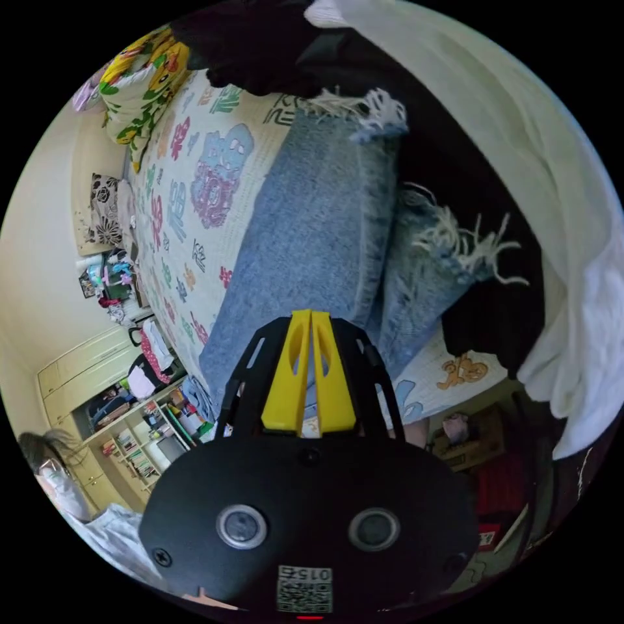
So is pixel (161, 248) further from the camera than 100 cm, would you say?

no

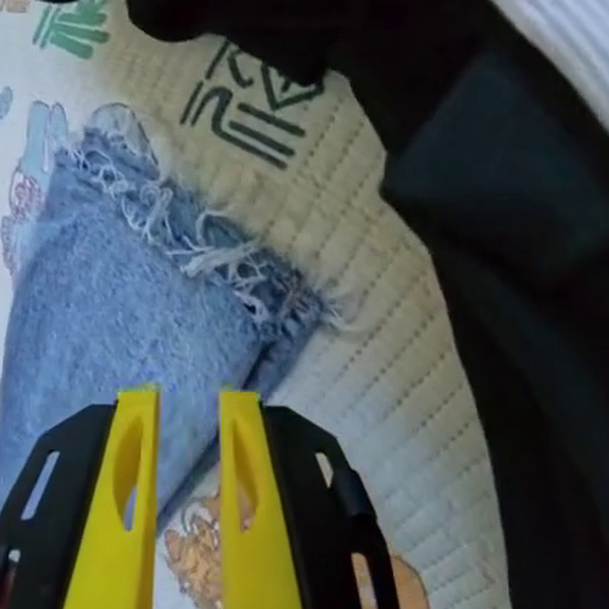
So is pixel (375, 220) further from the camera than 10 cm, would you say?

yes

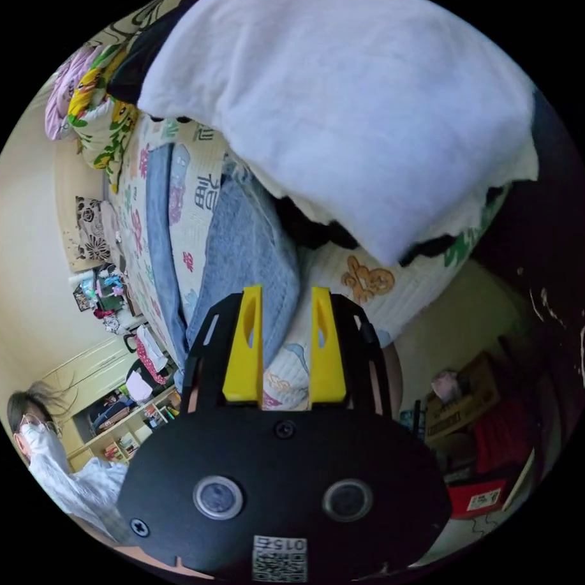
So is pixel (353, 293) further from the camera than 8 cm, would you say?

yes

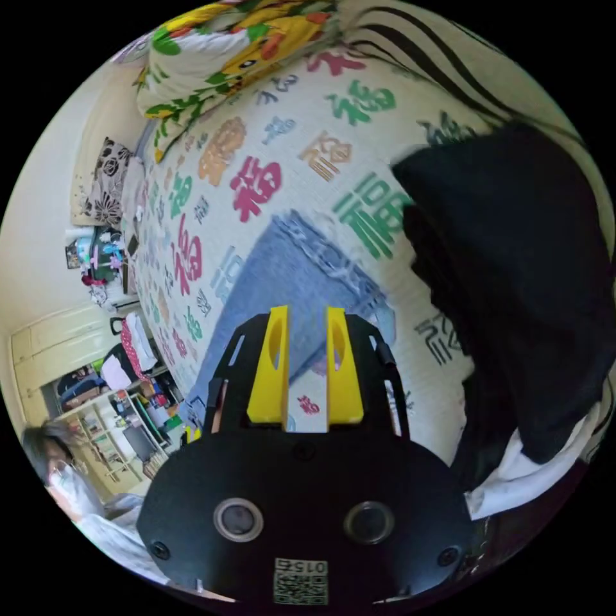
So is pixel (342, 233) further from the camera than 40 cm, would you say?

no

